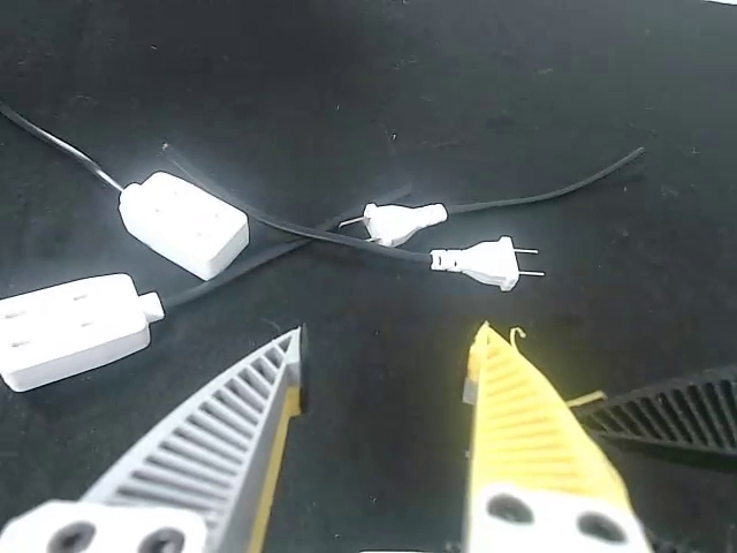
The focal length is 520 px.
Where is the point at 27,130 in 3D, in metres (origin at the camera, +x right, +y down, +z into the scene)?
(-0.158, -0.066, 0.254)

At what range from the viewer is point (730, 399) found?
0.12 metres

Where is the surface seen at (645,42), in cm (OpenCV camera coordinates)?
(20.6, -16.0, 37.2)

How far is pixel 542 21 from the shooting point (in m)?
0.37

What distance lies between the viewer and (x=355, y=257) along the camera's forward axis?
0.786 feet

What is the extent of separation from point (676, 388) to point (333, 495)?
113 millimetres

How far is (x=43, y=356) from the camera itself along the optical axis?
0.18 metres

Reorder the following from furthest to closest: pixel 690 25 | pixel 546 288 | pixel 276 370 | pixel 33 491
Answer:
1. pixel 690 25
2. pixel 546 288
3. pixel 33 491
4. pixel 276 370

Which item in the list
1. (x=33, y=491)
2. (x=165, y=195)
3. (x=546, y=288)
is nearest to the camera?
(x=33, y=491)

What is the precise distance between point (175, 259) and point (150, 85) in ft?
0.40

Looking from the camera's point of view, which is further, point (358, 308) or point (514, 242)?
point (514, 242)

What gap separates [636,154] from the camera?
0.30m

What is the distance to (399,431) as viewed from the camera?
0.650ft

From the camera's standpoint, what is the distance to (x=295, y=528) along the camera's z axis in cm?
17.6

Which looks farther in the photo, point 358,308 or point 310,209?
point 310,209

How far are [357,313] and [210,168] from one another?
105 mm

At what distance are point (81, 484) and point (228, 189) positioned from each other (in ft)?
0.45

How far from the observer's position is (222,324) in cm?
21.3

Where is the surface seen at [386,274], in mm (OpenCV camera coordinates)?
(14, 3, 236)

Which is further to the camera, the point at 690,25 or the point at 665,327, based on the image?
the point at 690,25

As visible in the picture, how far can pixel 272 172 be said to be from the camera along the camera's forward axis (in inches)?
10.31

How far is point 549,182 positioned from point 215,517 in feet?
0.84

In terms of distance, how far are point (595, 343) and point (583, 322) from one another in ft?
0.04
